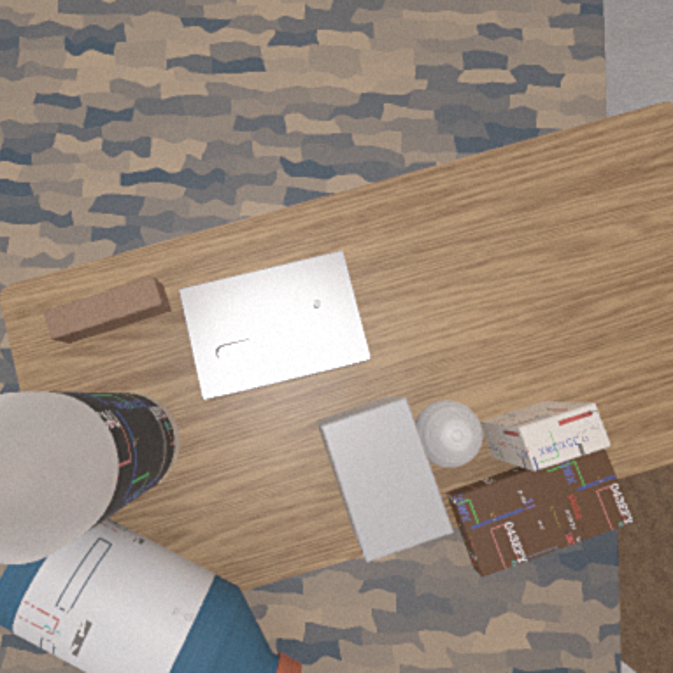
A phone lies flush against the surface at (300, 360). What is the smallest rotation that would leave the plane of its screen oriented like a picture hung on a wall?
90°
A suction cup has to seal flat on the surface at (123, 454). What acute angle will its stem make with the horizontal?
0°
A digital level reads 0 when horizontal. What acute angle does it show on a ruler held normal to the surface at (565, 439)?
90°
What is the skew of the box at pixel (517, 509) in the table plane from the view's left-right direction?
20°
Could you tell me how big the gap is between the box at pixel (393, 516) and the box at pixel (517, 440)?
52 millimeters
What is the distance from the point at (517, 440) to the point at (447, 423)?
37 millimeters
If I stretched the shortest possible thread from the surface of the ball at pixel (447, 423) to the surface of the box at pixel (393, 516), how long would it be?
5 millimeters
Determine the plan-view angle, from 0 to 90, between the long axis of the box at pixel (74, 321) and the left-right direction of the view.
19°
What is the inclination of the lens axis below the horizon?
82°
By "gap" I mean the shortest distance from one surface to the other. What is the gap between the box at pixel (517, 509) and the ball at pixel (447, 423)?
17 millimeters
